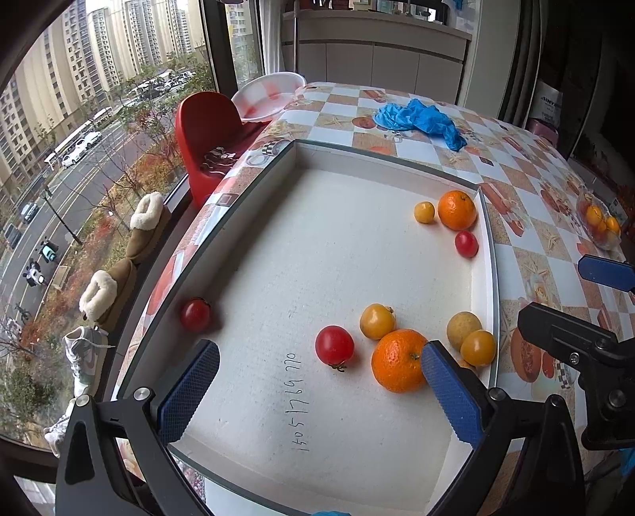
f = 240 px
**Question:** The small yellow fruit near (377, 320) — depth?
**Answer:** Roughly 145 mm from the viewpoint.

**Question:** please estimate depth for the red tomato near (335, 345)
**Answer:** I'd say 134 mm.

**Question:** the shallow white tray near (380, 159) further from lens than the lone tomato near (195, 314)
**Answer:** yes

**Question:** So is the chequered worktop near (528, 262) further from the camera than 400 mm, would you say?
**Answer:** no

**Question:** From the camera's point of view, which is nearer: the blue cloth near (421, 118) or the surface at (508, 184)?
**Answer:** The surface at (508, 184) is nearer.

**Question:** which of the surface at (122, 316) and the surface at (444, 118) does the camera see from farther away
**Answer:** Probably the surface at (122, 316).

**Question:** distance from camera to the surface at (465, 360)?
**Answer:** Around 121 mm.

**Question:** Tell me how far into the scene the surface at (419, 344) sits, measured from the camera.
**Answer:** Estimated at 124 mm.

